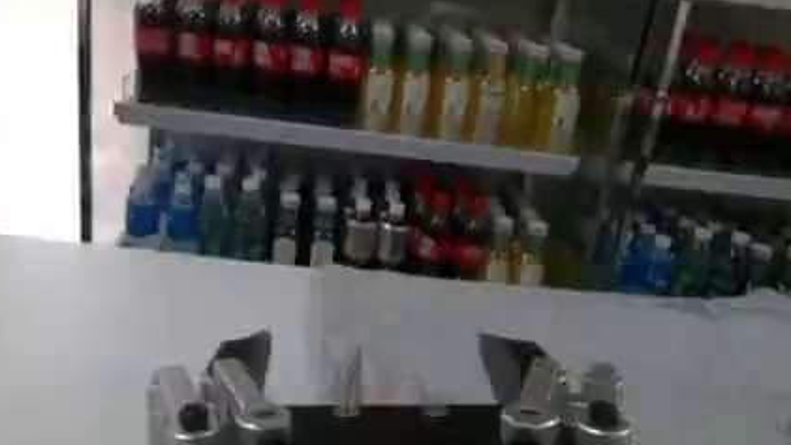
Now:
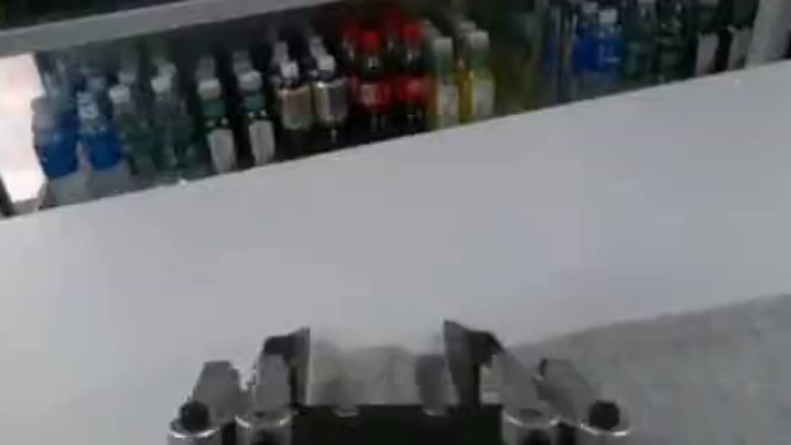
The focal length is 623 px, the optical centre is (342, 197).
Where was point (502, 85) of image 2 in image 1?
[550, 274]
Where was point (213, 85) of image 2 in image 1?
[294, 198]
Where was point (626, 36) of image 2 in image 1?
[677, 264]
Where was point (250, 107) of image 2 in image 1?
[319, 227]
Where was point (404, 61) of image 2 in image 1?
[467, 227]
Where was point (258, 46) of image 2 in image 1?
[342, 176]
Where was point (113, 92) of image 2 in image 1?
[208, 179]
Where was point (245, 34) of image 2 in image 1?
[334, 164]
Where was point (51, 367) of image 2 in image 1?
[148, 354]
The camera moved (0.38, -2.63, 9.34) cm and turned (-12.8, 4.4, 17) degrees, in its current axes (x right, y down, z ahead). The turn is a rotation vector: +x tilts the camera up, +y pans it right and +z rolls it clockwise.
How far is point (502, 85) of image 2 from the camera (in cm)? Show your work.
In image 1: (550, 274)
Lens distortion: small
With the camera's turn undone = (550, 274) rotated by (12.8, -4.4, -17) degrees = (493, 80)
Disparity in x = 493 - 502 = -9 px, too small to triangulate
Depth ≈ 122.1 cm
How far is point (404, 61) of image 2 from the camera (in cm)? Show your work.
In image 1: (467, 227)
Lens distortion: small
With the camera's turn undone = (467, 227) rotated by (12.8, -4.4, -17) degrees = (403, 58)
Disparity in y = 58 - 61 = -3 px, too small to triangulate
Depth ≈ 114.0 cm
